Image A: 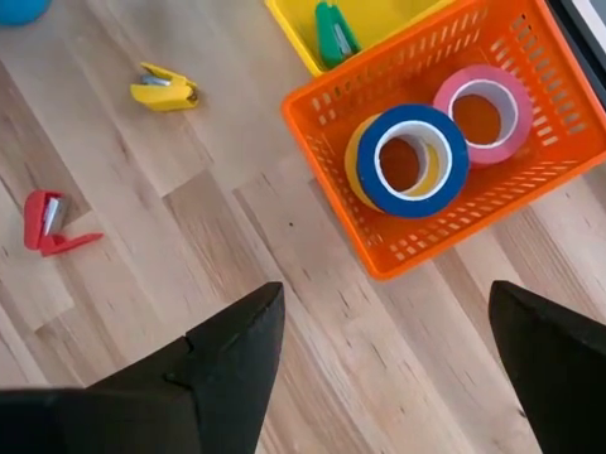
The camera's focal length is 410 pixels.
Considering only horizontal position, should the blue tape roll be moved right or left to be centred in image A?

Left

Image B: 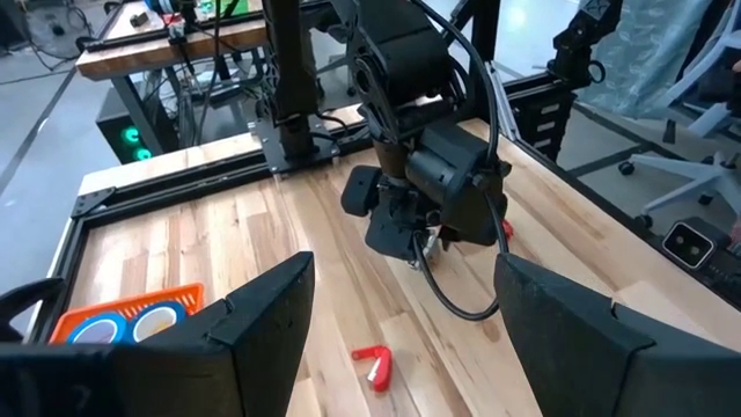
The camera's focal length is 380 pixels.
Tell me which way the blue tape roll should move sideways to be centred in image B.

Right

